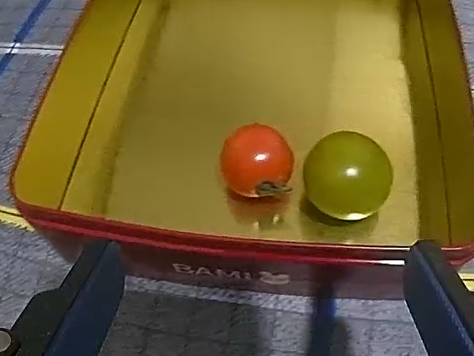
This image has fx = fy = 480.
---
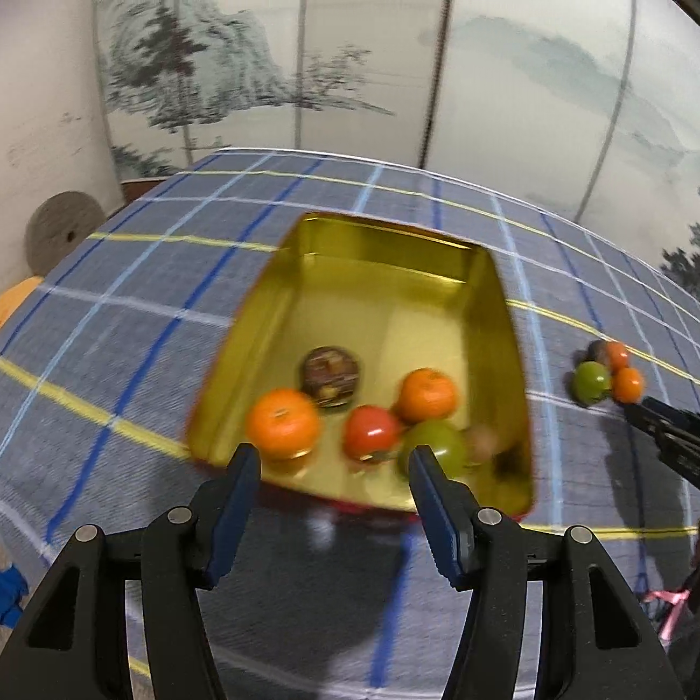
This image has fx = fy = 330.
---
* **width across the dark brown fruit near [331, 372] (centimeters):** 3.7
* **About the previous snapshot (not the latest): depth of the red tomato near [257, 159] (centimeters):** 19.5
